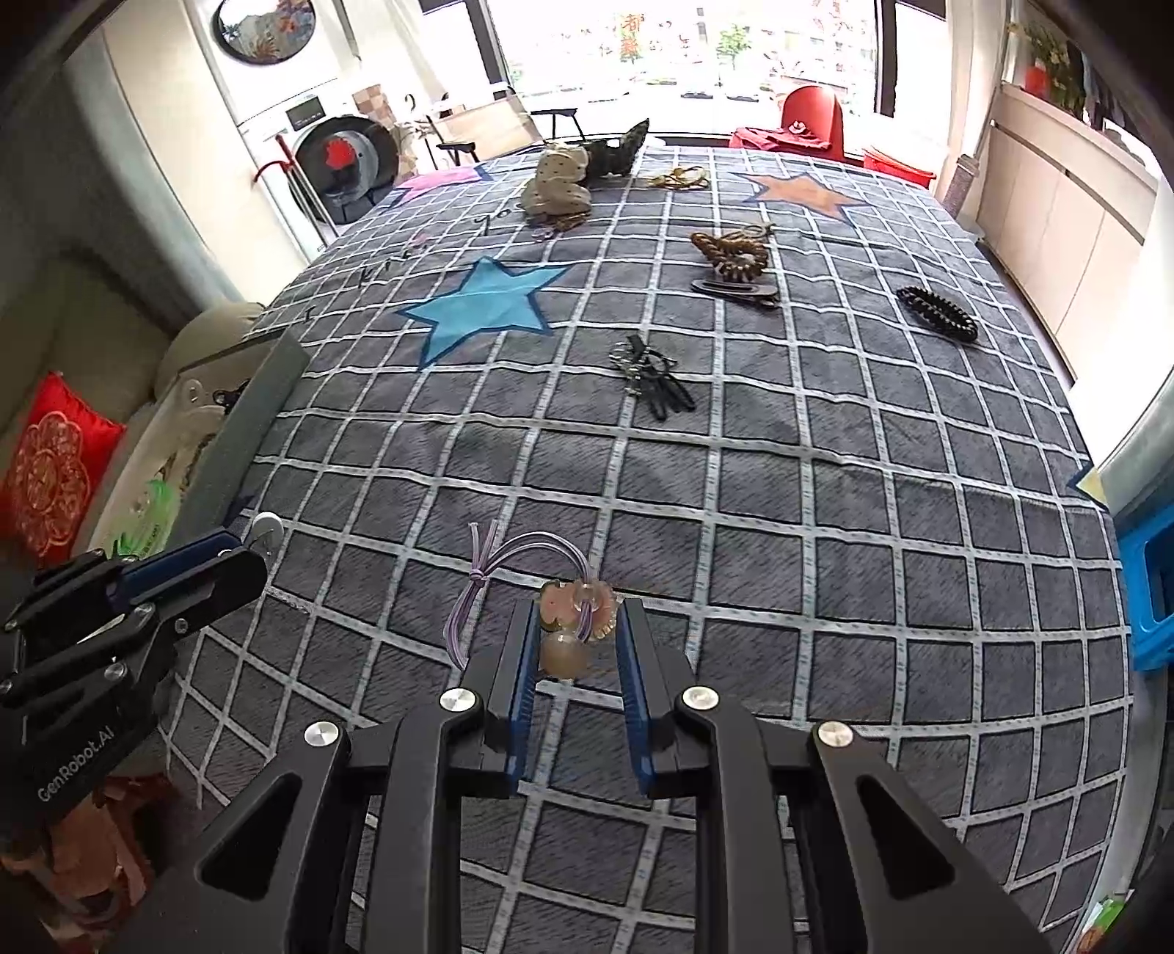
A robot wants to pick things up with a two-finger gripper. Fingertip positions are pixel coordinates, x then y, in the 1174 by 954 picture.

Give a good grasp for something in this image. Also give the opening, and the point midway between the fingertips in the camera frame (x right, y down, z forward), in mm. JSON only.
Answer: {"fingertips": [[686, 277], [773, 249]], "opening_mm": 81, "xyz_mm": [107, -163, 262]}

